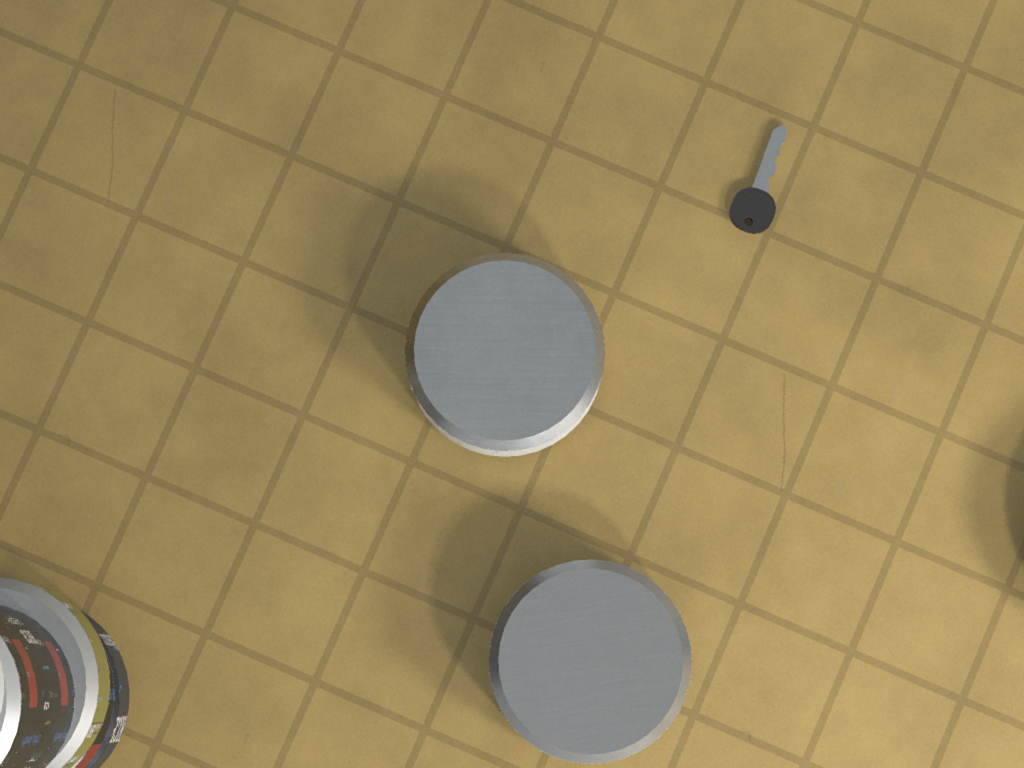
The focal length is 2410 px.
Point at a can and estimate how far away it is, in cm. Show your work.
Position in the image: (504, 354)
Edges: (505, 253), (505, 456)
Apparent span = 456 − 253 = 203 px
Physical span ≈ 8.6 cm
Distance = focal length × physical span / apparent span = 2410 × 8.6 / 203 = 102.1 cm
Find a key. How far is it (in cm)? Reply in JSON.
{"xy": [758, 195], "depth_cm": 106.1}
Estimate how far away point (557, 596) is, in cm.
100.9
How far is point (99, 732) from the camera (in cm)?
97.9
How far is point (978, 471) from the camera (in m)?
1.050
